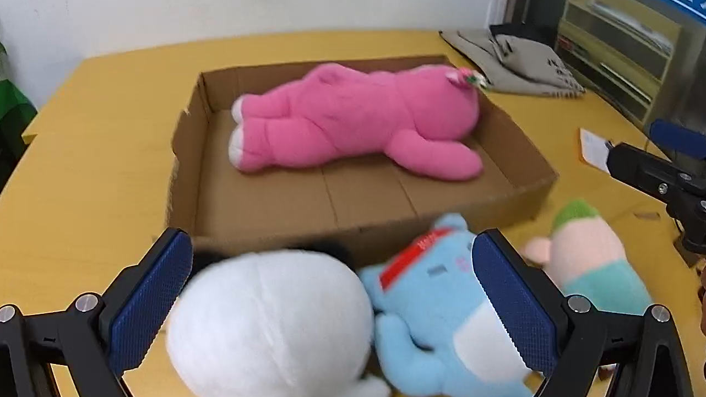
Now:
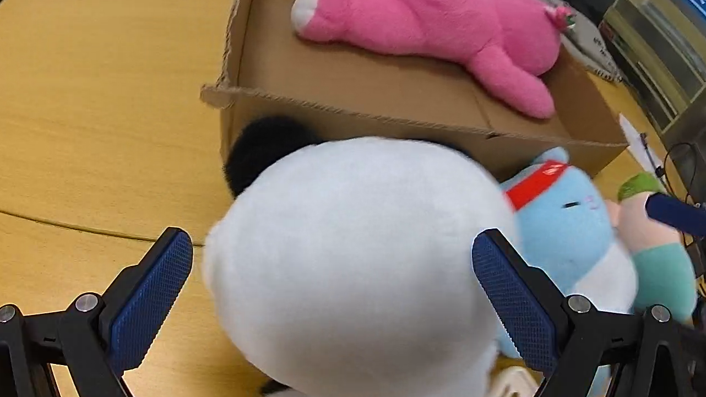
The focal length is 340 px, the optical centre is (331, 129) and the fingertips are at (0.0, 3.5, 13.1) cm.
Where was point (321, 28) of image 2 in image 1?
[250, 163]
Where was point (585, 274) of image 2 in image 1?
[458, 329]
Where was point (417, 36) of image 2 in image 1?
[328, 147]
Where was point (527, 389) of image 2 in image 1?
out of view
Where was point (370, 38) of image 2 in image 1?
[291, 160]
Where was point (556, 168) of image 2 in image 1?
[429, 239]
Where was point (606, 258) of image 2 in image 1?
[480, 312]
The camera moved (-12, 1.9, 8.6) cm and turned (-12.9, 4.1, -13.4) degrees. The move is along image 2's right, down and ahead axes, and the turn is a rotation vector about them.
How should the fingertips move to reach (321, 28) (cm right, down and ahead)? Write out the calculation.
In image 1: (250, 163)
Lens distortion: small
Corrected for the turn = (250, 163) rotated by (12.9, -4.1, 13.4) degrees = (226, 63)
Shift in x = 226 - 321 = -95 px
Pixels from centre = 226 - 331 = -105 px
Depth = (focal length * move right - pixels from centre * move ahead) / shift = (340 * (-12) - (-105) * 8.6) / (-95) = (-4080 - (-903)) / (-95) = -3177 / (-95) = 33.4 cm
Right of the camera: about -1.0 cm
Down from the camera: about -10.3 cm
Offset = (right, down, depth) - fingertips = (-1.0, -10.3, 33.4) - (0.0, 3.5, 13.1) = (-1.0, -13.8, 20.3) cm
Between the fingers? no
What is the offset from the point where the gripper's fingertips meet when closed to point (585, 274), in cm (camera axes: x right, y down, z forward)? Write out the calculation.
In image 1: (458, 329)
Lens distortion: too large to triangulate
Depth: about 16.6 cm
Right of the camera: about 17.2 cm
Down from the camera: about 9.8 cm
Offset = (right, down, depth) - fingertips = (17.2, 9.8, 16.6) - (0.0, 3.5, 13.1) = (17.2, 6.3, 3.5) cm
Between the fingers? no
